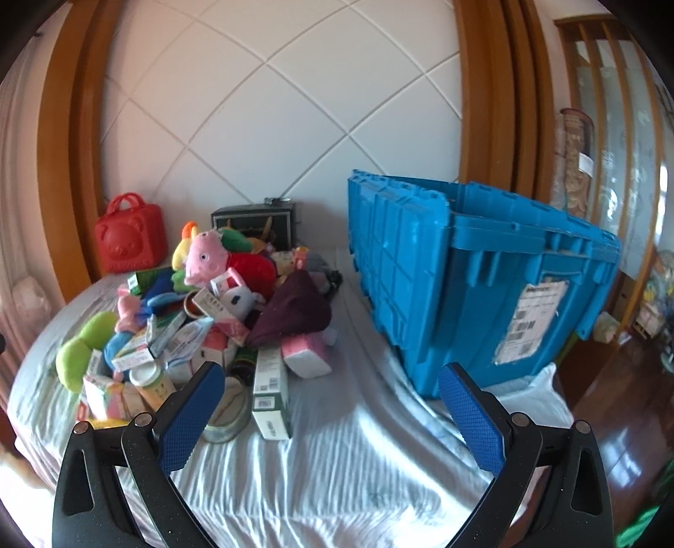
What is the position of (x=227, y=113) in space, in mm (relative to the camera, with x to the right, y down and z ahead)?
(-371, -616, 714)

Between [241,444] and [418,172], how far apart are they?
999mm

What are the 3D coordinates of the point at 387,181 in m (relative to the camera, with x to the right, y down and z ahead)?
(0.084, -0.162, 0.368)

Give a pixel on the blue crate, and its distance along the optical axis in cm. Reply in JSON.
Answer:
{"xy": [476, 278], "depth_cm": 22.7}

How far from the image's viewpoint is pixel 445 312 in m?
0.26

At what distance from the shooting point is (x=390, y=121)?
31.22 inches

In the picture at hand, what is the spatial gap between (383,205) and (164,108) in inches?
37.55

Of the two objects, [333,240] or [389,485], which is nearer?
[389,485]

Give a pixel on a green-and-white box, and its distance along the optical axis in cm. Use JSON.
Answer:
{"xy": [271, 392], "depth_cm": 29.8}

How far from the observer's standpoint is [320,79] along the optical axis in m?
0.70

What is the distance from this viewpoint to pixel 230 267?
1.523 feet

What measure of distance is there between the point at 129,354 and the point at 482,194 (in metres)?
0.88

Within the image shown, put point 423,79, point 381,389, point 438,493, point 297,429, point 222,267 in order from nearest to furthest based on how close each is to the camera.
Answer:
point 438,493 < point 297,429 < point 381,389 < point 222,267 < point 423,79

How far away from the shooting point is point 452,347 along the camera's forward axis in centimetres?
29.5

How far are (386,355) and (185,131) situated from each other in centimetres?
97.8

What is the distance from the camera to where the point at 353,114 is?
774mm

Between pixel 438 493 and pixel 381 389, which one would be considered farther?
pixel 381 389

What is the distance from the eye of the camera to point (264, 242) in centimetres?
81.1

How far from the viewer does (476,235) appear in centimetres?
20.0
